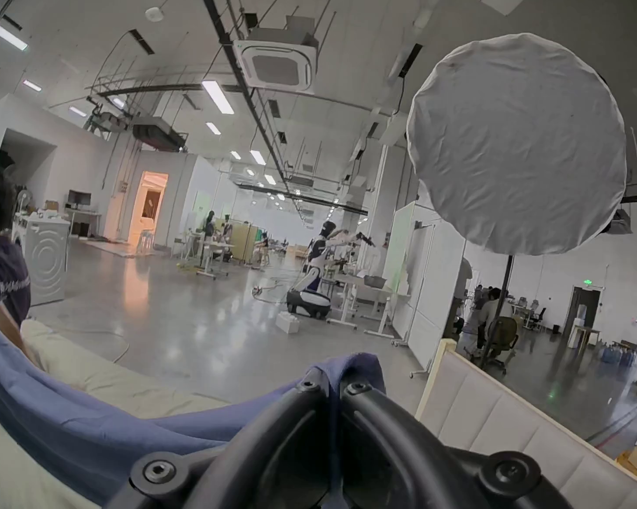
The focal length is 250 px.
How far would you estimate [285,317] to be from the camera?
3.09m

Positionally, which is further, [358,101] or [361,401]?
[358,101]

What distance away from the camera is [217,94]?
3637 millimetres

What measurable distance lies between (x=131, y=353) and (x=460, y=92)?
260.4 centimetres

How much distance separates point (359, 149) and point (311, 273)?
420.4 centimetres

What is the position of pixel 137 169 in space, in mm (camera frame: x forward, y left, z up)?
(5856, 5383, 2551)

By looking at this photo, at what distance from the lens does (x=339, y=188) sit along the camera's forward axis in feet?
23.57

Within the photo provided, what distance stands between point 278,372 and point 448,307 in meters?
1.76

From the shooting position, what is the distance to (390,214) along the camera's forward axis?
577.9 centimetres

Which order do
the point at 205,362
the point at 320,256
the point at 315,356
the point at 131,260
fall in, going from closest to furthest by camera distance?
the point at 205,362
the point at 315,356
the point at 320,256
the point at 131,260

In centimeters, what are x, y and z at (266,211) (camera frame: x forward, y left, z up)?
(692.5, 147.8, 122.5)

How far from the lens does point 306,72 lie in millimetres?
2637

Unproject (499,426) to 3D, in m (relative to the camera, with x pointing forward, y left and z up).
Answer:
(0.427, -0.468, -0.452)

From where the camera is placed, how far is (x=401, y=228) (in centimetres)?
406.1

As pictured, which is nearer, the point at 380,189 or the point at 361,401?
the point at 361,401

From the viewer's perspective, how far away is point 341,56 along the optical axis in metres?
3.86

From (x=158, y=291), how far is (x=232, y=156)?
5.23 metres

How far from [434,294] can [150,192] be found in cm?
749.0

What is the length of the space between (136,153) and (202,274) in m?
4.63

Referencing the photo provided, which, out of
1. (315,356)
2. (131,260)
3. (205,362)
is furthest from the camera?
(131,260)

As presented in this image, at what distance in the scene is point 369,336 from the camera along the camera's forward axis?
11.377ft

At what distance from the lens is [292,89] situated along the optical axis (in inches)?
122.27

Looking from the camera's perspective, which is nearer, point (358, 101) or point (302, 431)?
point (302, 431)
